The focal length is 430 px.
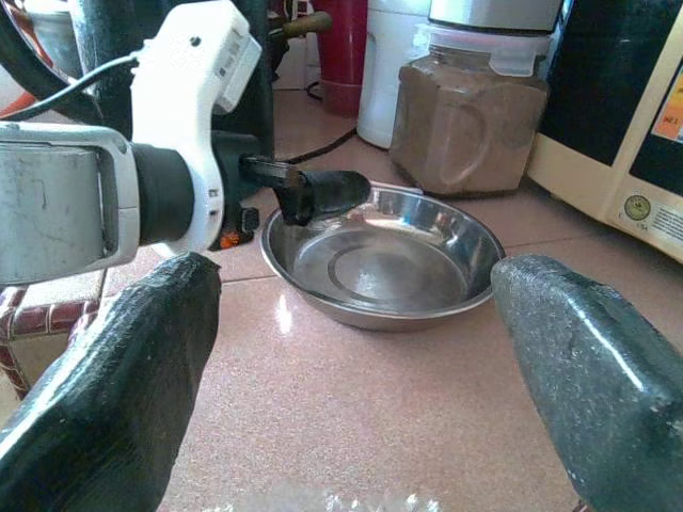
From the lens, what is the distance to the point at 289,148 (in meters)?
0.510

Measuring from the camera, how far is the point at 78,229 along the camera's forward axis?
0.146 meters

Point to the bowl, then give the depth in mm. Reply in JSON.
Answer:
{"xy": [385, 257], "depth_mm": 322}

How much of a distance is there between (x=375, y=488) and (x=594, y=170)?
308 millimetres

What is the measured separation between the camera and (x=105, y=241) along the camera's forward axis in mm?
158

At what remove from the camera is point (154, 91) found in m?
0.191

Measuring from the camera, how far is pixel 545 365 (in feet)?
0.255

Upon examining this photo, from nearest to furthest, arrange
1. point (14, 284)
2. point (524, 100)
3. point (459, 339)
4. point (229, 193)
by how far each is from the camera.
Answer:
point (14, 284) → point (229, 193) → point (459, 339) → point (524, 100)

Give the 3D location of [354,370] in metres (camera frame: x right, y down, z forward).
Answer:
(0.008, 0.067, 0.232)

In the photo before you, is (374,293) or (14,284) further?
(374,293)

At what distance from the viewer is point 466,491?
181mm

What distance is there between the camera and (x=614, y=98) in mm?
326

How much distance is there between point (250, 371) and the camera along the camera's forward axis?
22.7 centimetres

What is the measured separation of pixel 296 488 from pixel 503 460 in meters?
0.095

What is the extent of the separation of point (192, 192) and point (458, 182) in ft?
0.905

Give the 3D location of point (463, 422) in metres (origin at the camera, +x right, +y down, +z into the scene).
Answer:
(0.061, 0.086, 0.208)

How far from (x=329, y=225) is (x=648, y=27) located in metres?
0.268

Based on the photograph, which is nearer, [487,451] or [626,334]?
[626,334]
